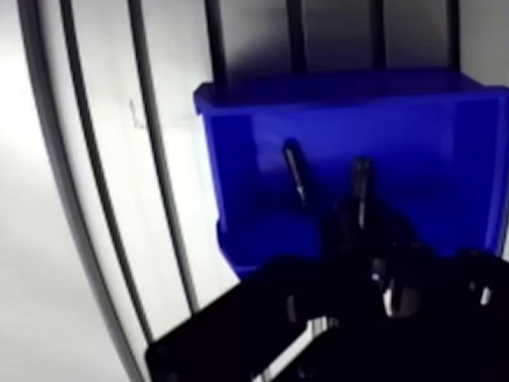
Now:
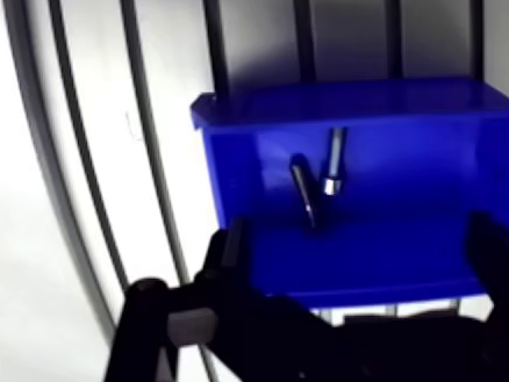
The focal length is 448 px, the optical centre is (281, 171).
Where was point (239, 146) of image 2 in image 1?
[238, 130]
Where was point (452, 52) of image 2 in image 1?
[431, 48]
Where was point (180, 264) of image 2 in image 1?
[180, 248]
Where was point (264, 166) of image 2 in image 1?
[259, 150]
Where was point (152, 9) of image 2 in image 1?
[157, 5]
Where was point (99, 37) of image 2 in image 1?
[107, 31]
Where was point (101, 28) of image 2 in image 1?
[109, 23]
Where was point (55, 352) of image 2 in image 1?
[55, 338]
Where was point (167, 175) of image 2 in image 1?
[169, 160]
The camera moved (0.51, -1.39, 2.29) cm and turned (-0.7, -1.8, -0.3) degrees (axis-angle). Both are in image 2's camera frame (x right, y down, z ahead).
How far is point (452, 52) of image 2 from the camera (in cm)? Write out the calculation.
In image 1: (431, 48)
Lens distortion: too large to triangulate
Depth ~ 23.7 cm
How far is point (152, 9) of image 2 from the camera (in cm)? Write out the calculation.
In image 1: (157, 5)
Lens distortion: too large to triangulate
Depth ~ 23.6 cm
